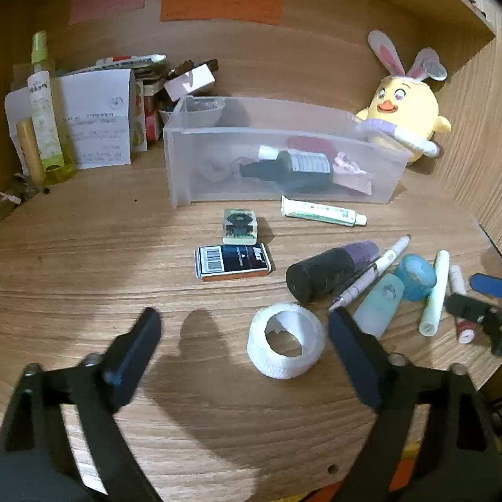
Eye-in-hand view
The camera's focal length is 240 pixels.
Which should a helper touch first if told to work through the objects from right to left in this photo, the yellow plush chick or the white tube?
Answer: the yellow plush chick
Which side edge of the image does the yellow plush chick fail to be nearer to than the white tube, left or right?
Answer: left
